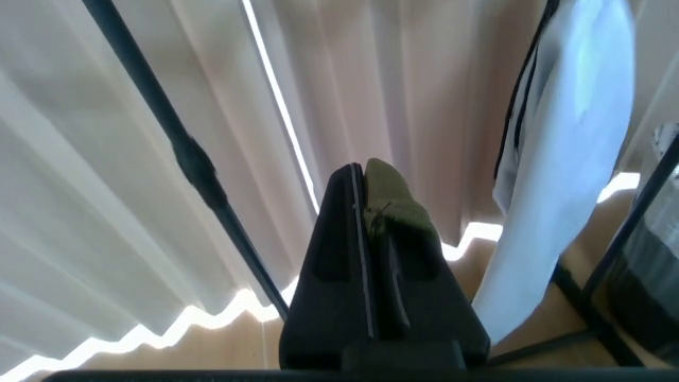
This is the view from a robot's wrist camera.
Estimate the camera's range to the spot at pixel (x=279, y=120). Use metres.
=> Its depth is about 0.580 m.
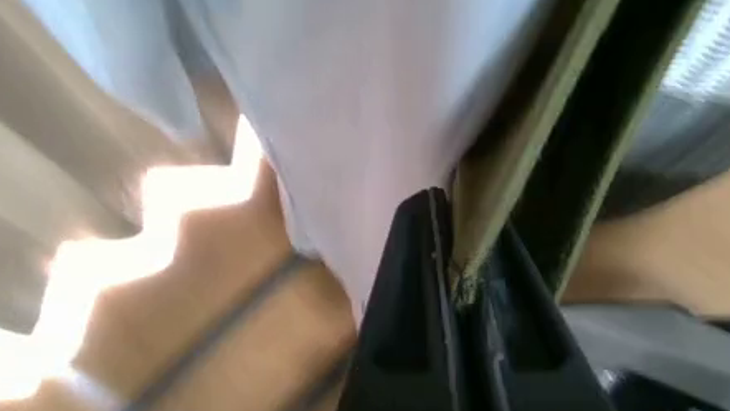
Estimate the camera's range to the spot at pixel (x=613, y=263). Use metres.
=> Its depth is about 0.787 m.
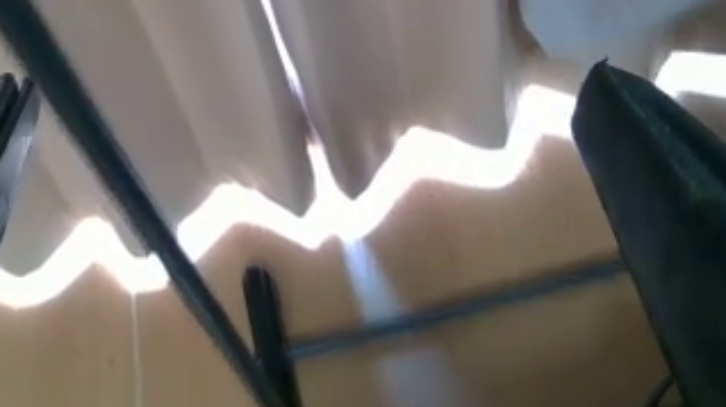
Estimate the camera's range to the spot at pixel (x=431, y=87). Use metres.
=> Its depth is about 0.740 m.
